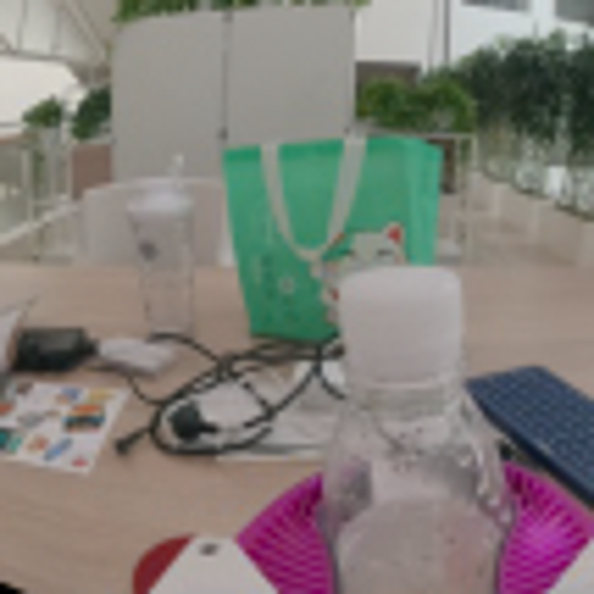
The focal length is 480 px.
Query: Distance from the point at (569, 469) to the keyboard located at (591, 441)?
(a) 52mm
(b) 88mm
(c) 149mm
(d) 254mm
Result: a
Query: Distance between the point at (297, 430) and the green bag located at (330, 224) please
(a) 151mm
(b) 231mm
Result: b
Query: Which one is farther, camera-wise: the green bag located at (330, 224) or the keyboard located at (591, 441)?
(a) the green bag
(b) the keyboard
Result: a
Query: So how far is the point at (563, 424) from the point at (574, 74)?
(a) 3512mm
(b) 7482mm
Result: a
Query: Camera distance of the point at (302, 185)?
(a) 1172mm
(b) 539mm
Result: b
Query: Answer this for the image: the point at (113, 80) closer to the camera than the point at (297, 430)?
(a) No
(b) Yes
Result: a
